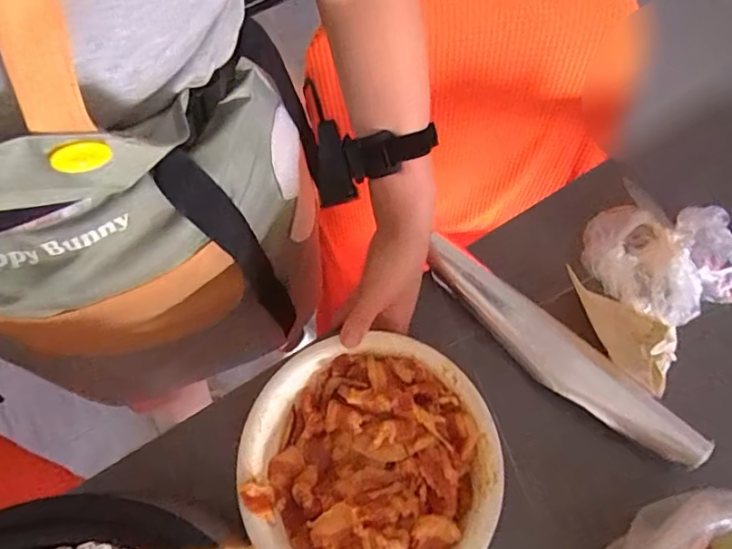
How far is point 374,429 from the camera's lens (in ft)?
1.455

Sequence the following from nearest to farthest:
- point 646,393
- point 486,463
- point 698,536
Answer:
point 698,536 → point 486,463 → point 646,393

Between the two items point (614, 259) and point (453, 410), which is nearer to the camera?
point (453, 410)

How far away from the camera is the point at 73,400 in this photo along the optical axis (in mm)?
1245

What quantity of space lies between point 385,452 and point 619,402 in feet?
0.708

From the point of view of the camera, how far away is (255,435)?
1.422ft

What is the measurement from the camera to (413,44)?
39.2cm

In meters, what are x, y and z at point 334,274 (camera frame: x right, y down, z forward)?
(-0.048, -0.001, 0.815)

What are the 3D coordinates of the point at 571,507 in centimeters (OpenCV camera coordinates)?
(20.9, 23.5, 55.9)

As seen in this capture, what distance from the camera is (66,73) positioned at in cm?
18.9

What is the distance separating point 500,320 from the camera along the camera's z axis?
1.732 ft

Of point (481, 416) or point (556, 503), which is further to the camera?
point (556, 503)

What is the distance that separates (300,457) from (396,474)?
3.21 inches

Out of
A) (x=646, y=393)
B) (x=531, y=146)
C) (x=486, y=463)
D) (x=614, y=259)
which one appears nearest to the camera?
(x=486, y=463)

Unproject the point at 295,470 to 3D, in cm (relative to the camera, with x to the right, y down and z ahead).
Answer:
(-5.9, 16.2, 45.6)

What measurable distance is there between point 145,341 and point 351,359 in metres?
0.220

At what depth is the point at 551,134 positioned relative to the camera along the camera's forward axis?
67.1cm

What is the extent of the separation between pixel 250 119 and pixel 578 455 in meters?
0.448

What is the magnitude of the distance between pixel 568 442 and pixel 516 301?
0.160 m

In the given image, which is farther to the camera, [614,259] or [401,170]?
[614,259]

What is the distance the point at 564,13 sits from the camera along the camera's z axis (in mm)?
580

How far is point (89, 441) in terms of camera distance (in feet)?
4.041

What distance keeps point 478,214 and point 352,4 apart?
1.653 feet
